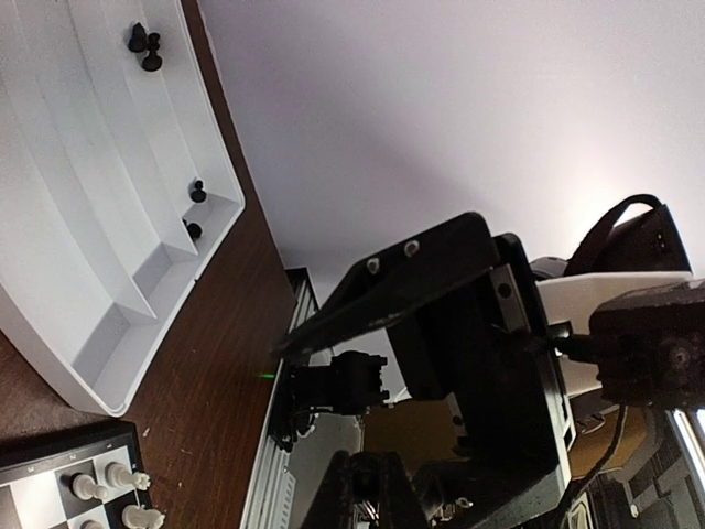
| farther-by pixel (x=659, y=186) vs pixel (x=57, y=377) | 346 millimetres |
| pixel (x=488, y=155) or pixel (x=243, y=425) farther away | pixel (x=488, y=155) |
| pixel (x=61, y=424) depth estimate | 165 millimetres |
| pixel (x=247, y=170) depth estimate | 490 millimetres |
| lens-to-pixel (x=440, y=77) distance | 454 millimetres |
